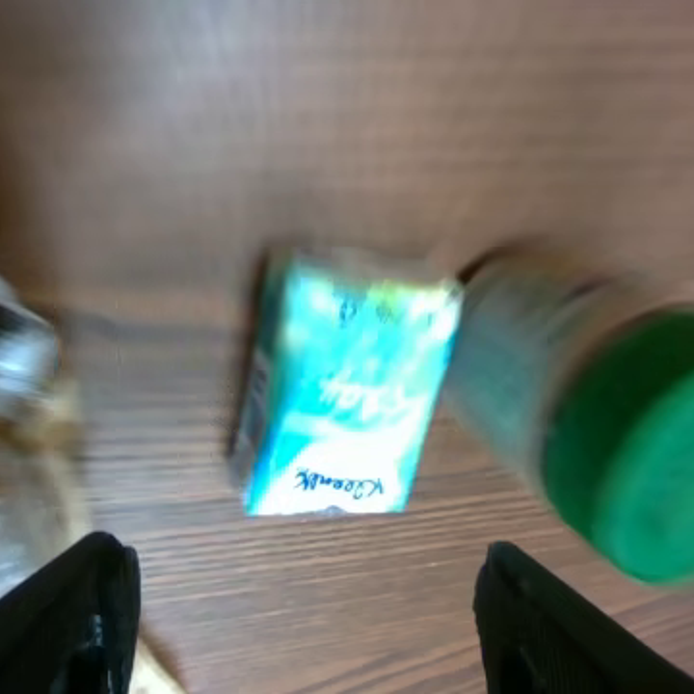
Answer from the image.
> What's the offset between my fingertips and the small teal packet at (359, 311), per axis of my own frame, in mm? Tell me briefly.
Estimate: 15 mm right, 10 mm up and 77 mm forward.
